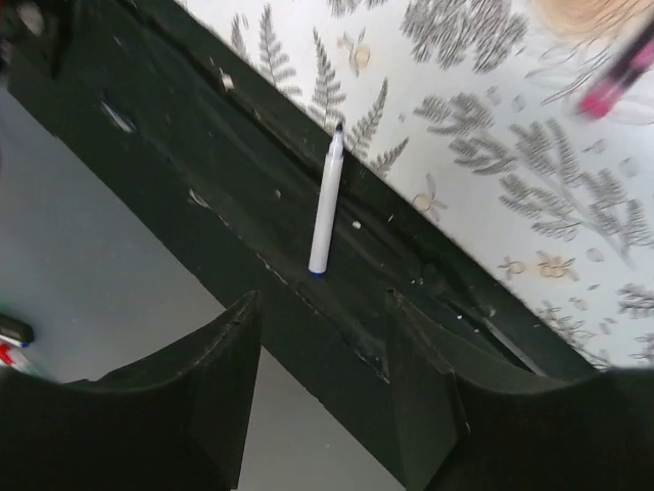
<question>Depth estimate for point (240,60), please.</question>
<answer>Its depth is about 21.6 centimetres.</answer>
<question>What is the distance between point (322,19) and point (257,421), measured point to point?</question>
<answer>27.5 centimetres or so.</answer>
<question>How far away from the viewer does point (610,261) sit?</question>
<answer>Close to 16.4 centimetres.</answer>
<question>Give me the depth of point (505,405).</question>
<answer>About 4.8 centimetres.</answer>
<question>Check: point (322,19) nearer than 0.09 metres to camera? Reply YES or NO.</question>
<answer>NO</answer>
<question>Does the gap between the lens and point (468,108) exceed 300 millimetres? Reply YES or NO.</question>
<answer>NO</answer>
